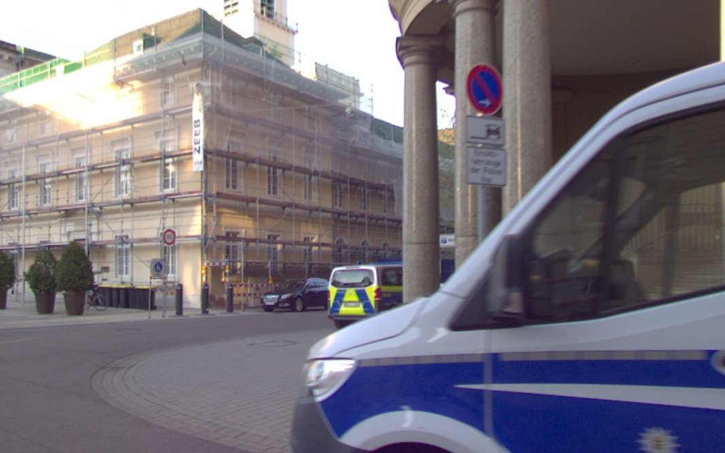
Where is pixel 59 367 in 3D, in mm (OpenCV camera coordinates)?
(-5404, 2449, 11432)

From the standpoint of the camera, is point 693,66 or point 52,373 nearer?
point 693,66

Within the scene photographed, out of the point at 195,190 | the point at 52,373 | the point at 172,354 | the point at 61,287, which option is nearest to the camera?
the point at 52,373

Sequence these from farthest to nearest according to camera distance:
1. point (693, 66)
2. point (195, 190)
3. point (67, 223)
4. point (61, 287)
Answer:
point (67, 223), point (195, 190), point (61, 287), point (693, 66)

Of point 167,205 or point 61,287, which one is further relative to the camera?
point 167,205

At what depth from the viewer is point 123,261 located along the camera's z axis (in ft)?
114

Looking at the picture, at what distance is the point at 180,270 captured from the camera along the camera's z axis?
1276 inches

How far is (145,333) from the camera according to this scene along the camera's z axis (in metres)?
18.9

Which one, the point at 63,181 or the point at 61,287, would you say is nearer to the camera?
the point at 61,287

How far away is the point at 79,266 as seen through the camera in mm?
27068

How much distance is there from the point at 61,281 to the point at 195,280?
23.1ft

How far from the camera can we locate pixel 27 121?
39.8 m

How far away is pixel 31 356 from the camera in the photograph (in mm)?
12904

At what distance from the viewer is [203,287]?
26640mm

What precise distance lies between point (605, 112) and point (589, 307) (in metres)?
0.72

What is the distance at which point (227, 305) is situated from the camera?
30.6 metres

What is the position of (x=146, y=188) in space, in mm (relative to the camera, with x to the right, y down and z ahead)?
(-11118, -1911, 33945)

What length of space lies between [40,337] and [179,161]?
1689 centimetres

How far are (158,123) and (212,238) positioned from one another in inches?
253

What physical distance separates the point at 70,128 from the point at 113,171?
15.9 feet

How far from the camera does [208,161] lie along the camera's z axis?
32523mm

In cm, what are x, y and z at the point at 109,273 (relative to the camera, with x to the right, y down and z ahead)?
(-1359, 246, 3511)

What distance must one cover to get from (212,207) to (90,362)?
67.6 ft
